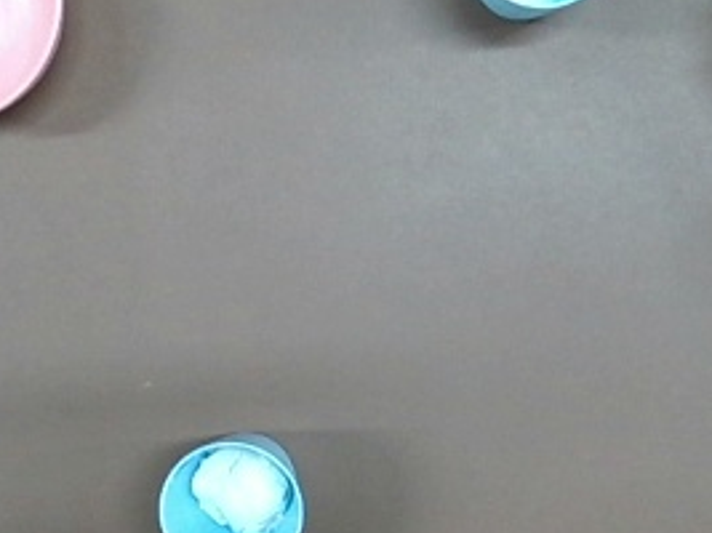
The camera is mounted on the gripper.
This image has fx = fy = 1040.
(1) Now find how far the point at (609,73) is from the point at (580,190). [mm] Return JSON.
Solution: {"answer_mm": 67}
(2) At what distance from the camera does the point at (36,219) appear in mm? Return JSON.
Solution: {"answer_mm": 614}
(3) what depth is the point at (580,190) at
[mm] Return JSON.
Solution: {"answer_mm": 606}
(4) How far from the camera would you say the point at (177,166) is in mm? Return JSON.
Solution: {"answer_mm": 611}
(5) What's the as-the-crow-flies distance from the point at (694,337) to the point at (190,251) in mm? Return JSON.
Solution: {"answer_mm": 301}
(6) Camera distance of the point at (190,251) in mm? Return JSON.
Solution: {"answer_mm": 613}
